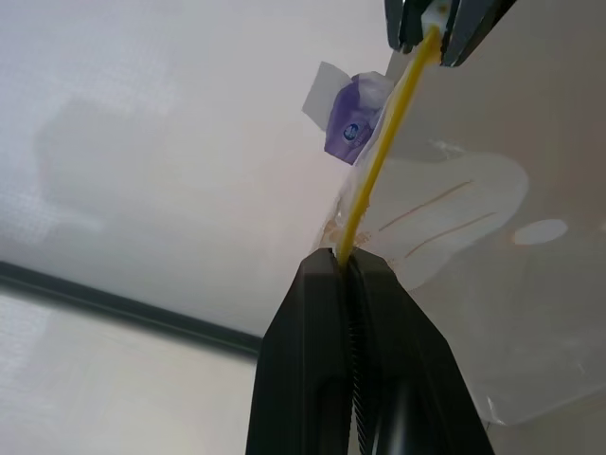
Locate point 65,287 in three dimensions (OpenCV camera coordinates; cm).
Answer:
(-49.2, 12.2, 76.9)

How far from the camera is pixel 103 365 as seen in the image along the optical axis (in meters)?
0.784

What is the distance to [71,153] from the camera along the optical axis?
71.3cm

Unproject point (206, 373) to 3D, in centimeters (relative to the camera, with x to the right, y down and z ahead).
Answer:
(-21.3, 32.1, 82.6)

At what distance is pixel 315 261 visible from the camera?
0.284 ft

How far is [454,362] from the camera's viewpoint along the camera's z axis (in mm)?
64

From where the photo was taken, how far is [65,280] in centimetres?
77.7

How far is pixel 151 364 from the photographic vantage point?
2.643 feet

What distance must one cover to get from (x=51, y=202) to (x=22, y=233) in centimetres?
8.9

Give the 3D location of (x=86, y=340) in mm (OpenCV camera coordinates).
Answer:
(-453, 234, 777)

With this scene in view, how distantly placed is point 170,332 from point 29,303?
0.281 m

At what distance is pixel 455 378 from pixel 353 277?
2.7 centimetres

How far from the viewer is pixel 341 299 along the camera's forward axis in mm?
74

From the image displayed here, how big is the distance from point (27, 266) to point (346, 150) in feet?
2.230

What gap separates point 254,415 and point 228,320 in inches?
32.50

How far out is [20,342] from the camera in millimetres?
741

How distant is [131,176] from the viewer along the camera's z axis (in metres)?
0.747
